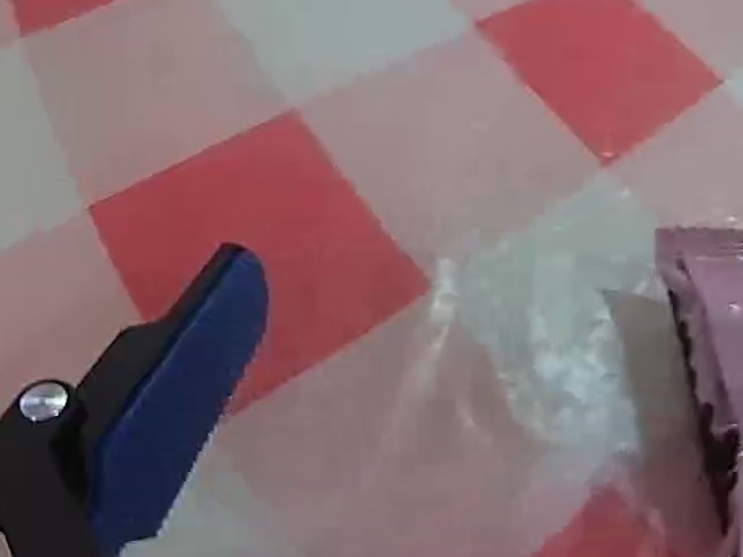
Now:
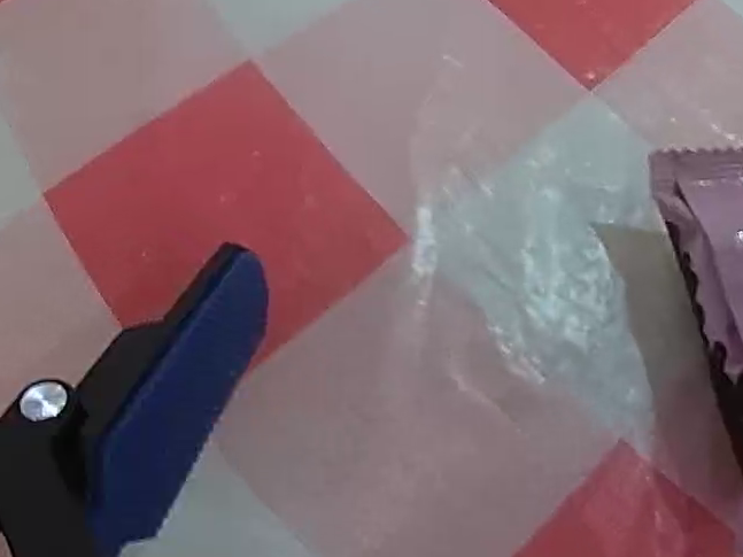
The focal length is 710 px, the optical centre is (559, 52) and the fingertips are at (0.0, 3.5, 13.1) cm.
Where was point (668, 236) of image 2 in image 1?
[668, 304]
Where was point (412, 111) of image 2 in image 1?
[440, 172]
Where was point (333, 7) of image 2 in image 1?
[373, 69]
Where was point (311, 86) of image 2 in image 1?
[348, 139]
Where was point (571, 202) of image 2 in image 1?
[581, 267]
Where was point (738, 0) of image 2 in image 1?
out of view
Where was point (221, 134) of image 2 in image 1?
[260, 174]
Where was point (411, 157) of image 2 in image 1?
[436, 214]
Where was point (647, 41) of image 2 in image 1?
[662, 126]
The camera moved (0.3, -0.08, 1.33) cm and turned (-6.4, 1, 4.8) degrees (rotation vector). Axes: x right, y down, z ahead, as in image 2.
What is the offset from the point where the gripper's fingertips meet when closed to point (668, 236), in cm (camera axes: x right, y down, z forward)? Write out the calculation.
In image 1: (668, 304)
Lens distortion: too large to triangulate
Estimated depth: about 13.6 cm
Right of the camera = (x - centre x) * depth / focal length = (668 - 559) * 13.6 / 710 = 2.1 cm
Down from the camera = (y - centre y) * depth / focal length = (236 - 52) * 13.6 / 710 = 3.5 cm
Offset = (right, down, depth) - fingertips = (2.1, 3.5, 13.6) - (0.0, 3.5, 13.1) = (2.1, 0.0, 0.5) cm
Would closing now pinch that exact spot? maybe
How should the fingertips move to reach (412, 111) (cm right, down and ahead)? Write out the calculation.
In image 1: (440, 172)
Lens distortion: small
Without the rotation = (440, 172) rotated by (6.4, -1, -4.8) degrees = (436, 102)
Parallax in x = 436 - 412 = 24 px
Pixels from centre = 436 - 559 = -123 px
Depth = (focal length * move right - pixels from centre * move ahead) / parallax = (710 * 0.3 - (-123) * 1.33) / 24 = (213 - (-163.59)) / 24 = 376.59 / 24 = 15.7 cm
Right of the camera = (x - centre x) * depth / focal length = (412 - 559) * 15.7 / 710 = -3.3 cm
Down from the camera = (y - centre y) * depth / focal length = (111 - 52) * 15.7 / 710 = 1.3 cm
Offset = (right, down, depth) - fingertips = (-3.3, 1.3, 15.7) - (0.0, 3.5, 13.1) = (-3.3, -2.2, 2.6) cm
Would closing now pinch that exact spot? no
